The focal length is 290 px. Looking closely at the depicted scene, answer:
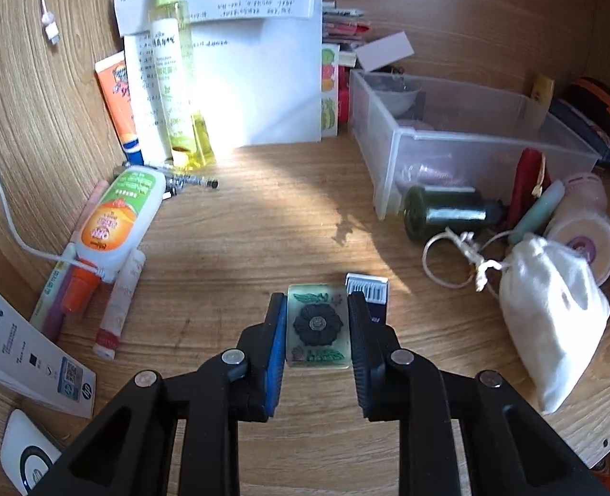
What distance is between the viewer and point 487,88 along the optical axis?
0.912ft

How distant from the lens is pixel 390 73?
308 mm

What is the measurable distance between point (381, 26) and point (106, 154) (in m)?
0.392

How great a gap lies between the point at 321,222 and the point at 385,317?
0.096m

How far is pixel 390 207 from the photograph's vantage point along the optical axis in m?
0.225

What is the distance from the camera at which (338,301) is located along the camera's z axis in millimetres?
120

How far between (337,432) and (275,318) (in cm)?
7.5

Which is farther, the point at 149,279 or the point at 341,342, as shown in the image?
the point at 149,279

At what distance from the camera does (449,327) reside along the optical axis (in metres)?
0.161

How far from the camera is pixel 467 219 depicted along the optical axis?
0.597 ft

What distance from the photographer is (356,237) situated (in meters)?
0.216

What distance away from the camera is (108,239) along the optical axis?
187 millimetres

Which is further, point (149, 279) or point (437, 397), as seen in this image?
point (149, 279)

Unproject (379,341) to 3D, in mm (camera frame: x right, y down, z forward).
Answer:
(23, 30, 88)

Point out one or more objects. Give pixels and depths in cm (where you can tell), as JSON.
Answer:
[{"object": "dark flower", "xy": [318, 325], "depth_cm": 11.6}, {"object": "wooden desk", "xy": [272, 215], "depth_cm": 23.5}, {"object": "red pouch", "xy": [527, 177], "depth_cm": 17.2}, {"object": "black staple box", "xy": [369, 294]}, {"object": "white drawstring pouch", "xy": [553, 310], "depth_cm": 11.2}, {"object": "dark green bottle", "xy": [448, 210], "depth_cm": 18.1}]

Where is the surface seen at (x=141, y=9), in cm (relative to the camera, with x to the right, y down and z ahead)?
(-16.4, -22.5, 17.9)

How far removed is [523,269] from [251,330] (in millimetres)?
147

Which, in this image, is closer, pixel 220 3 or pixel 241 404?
pixel 241 404
